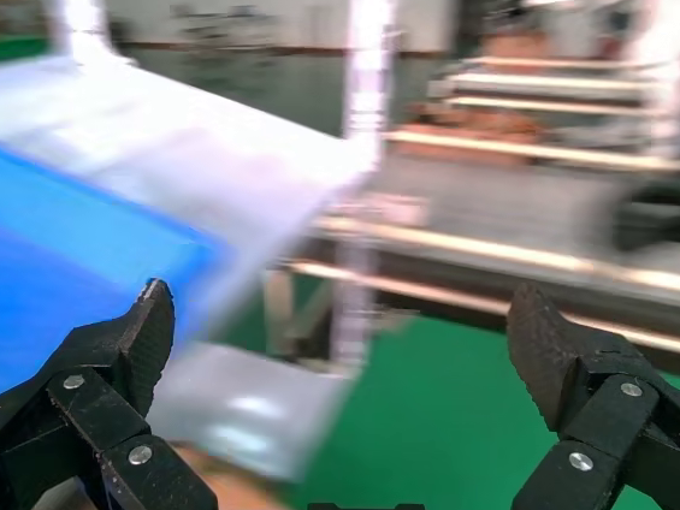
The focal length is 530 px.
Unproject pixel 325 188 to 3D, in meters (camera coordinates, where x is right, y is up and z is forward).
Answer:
(-0.017, 0.072, 0.574)

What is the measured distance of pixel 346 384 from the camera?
68.7 centimetres

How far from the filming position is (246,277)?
1.351 feet

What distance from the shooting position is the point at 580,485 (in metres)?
0.083

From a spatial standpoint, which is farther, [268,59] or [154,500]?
[268,59]

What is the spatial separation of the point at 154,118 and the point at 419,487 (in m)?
0.545

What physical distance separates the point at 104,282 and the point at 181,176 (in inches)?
7.72

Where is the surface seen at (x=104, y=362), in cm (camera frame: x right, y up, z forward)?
(-5.2, -2.4, 11.2)

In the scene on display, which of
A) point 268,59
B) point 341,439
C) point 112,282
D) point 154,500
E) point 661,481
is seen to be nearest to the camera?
point 154,500

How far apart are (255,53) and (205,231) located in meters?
5.281

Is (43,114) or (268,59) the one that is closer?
(43,114)

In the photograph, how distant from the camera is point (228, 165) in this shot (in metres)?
0.591

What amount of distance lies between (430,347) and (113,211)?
501mm

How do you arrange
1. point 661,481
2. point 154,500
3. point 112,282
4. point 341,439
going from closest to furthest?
point 154,500
point 661,481
point 112,282
point 341,439

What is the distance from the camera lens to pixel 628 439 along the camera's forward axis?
0.094m

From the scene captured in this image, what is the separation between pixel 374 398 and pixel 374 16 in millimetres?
510

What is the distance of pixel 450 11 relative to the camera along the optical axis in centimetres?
467.8

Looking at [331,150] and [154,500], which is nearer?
[154,500]

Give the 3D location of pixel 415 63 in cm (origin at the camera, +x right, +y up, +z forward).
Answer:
(67.7, 173.7, 482.0)

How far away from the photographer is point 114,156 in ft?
1.932

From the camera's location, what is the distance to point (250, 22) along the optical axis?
522.2 cm

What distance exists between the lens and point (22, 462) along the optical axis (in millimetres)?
95

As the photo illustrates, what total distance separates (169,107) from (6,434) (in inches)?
26.46
